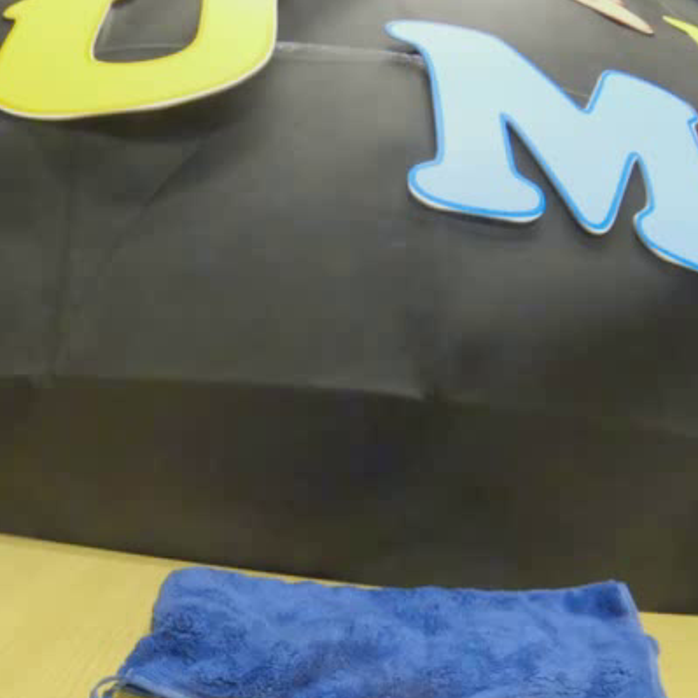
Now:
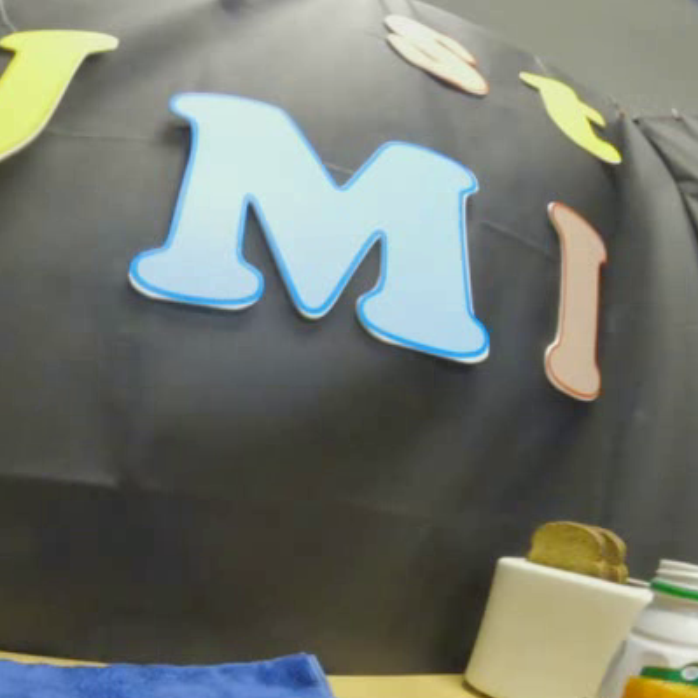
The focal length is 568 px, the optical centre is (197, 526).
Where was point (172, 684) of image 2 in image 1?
[486, 610]
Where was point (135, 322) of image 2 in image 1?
[422, 234]
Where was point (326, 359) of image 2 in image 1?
[615, 276]
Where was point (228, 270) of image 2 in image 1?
[506, 183]
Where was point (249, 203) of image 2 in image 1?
[505, 121]
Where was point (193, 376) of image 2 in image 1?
[493, 289]
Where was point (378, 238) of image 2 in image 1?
[635, 160]
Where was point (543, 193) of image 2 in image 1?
out of view
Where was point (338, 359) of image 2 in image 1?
[626, 276]
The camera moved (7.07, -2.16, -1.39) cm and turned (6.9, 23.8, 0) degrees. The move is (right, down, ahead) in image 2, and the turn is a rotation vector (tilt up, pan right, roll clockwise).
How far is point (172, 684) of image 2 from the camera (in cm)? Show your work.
In image 1: (486, 610)
Lens distortion: too large to triangulate
Estimated depth ~ 44.8 cm
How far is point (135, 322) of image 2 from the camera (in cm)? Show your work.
In image 1: (422, 234)
Lens distortion: too large to triangulate
Estimated depth ~ 49.3 cm
